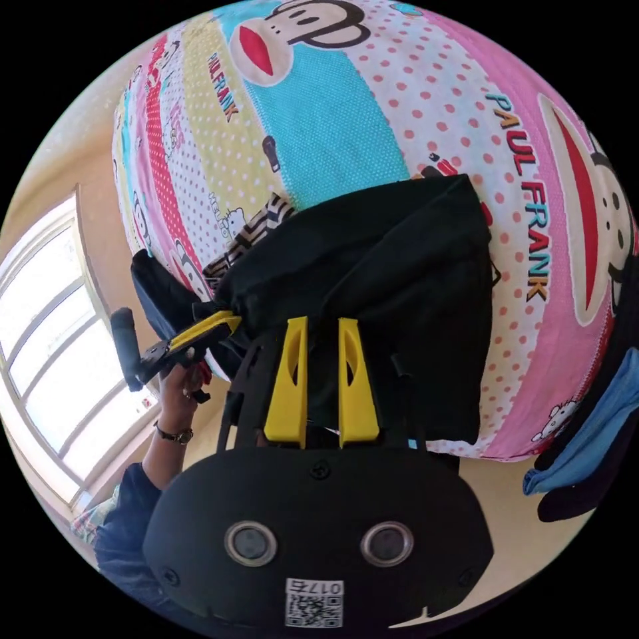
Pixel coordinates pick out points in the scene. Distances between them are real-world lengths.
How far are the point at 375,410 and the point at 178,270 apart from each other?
21.25 inches

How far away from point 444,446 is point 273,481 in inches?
12.22

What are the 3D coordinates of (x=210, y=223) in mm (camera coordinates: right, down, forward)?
(-166, -152, 230)

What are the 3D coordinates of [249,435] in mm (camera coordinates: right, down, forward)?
(-26, 40, 58)

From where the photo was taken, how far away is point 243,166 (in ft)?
0.520

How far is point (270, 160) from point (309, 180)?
0.055 metres

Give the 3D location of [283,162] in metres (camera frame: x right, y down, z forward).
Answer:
(-0.036, -0.160, 0.142)

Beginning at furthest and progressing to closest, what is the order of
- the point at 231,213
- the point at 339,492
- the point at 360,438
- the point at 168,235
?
the point at 168,235 → the point at 231,213 → the point at 360,438 → the point at 339,492

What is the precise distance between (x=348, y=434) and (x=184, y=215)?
1.317 feet

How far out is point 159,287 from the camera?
1.349ft

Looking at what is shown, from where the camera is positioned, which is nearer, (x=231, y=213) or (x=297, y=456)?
(x=297, y=456)

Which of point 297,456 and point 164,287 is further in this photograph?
point 164,287

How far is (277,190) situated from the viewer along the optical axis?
16.2 cm

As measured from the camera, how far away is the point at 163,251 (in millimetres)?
388

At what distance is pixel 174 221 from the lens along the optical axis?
0.280 metres

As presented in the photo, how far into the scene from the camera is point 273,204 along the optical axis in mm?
160

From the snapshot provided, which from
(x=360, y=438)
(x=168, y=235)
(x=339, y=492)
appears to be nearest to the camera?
(x=339, y=492)

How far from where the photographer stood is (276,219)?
6.62 inches

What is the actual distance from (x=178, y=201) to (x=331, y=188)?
1.012 feet

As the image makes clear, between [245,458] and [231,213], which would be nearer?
[245,458]

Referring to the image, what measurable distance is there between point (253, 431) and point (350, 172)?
0.187m

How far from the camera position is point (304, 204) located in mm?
159

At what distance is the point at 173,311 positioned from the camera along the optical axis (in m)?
0.395
